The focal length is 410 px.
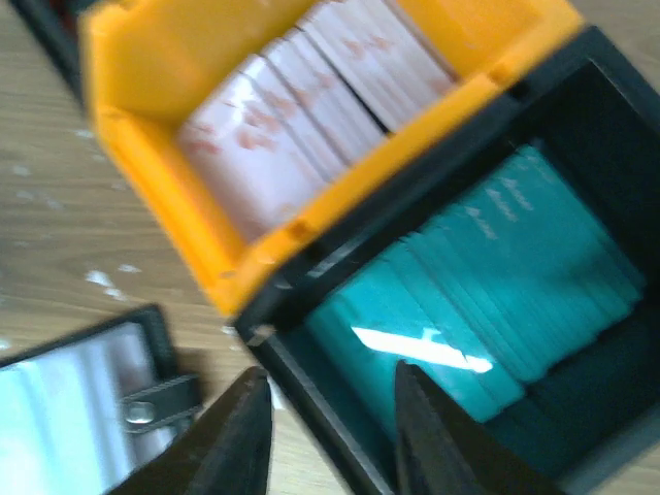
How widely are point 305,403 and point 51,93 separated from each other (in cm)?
23.7

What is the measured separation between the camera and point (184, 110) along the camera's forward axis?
0.714 ft

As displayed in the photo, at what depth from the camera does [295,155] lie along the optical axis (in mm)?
203

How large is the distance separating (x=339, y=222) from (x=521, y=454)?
115 mm

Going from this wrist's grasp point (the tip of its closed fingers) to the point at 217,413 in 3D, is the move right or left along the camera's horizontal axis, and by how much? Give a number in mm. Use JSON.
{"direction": "left", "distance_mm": 20}

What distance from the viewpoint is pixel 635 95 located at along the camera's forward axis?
0.14 m

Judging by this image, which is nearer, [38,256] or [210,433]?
[210,433]

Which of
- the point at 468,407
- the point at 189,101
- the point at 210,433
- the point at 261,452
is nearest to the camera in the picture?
the point at 210,433

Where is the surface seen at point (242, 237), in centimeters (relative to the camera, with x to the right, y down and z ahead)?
(-4.6, -0.6, 20.9)

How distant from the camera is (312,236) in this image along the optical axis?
0.14 metres

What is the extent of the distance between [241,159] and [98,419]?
15.4 cm

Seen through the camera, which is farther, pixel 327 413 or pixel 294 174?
pixel 294 174

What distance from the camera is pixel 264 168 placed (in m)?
0.21

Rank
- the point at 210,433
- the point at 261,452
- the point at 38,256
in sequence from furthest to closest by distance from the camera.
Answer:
1. the point at 38,256
2. the point at 261,452
3. the point at 210,433

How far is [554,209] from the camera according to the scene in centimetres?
19.0

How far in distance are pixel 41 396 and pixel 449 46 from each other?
286mm

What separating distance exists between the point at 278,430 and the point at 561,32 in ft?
0.71

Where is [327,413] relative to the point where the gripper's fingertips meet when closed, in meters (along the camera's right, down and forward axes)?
(-0.002, 0.035, 0.071)

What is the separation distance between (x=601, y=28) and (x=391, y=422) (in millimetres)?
231

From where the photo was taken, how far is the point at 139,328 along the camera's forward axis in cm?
21.8

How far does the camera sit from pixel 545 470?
0.14 metres

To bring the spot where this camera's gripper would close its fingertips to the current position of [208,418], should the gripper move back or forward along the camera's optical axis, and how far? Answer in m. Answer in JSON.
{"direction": "back", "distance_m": 0.028}

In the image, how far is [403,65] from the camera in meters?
0.20

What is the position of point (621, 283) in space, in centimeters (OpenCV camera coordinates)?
(13.4, 1.6, 18.4)

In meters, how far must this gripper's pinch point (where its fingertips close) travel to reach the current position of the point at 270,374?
0.09

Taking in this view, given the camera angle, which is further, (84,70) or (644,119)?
(84,70)

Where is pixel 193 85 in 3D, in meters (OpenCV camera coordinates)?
(-0.071, -0.085, 0.207)
